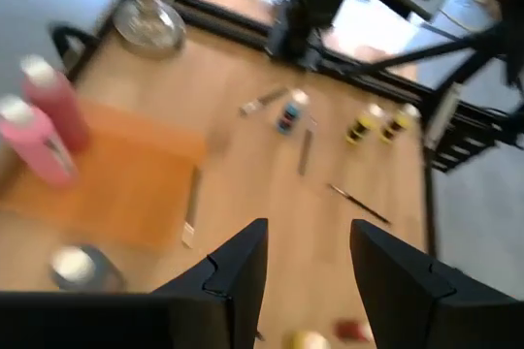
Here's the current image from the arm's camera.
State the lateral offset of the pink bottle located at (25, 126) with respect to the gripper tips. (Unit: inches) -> 11.8 inches left
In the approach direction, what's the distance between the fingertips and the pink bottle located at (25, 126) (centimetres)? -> ~25.6 centimetres
